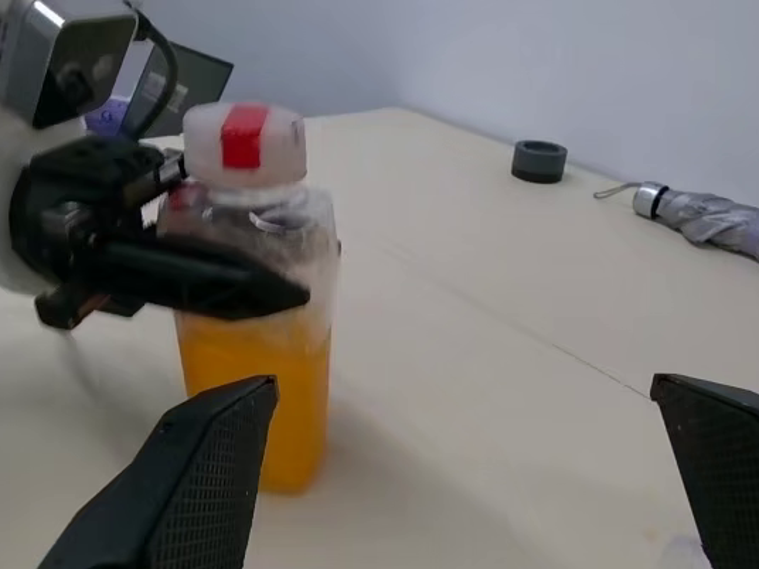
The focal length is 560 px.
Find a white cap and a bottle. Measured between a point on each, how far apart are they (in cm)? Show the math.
White cap: pixel (238, 145), depth ≈ 18.7 cm
Bottle: pixel (248, 201), depth ≈ 19.8 cm
Gap in the image plane ≈ 1.7 cm
Depth gap = 19.8 - 18.7 = 1.1 cm
Total distance = sqrt(gap in the image plane^2 + depth gap^2) = sqrt(1.7^2 + 1.1^2) = 2.0 cm
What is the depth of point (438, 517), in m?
0.253
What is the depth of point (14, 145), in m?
0.202
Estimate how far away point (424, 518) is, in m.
0.252
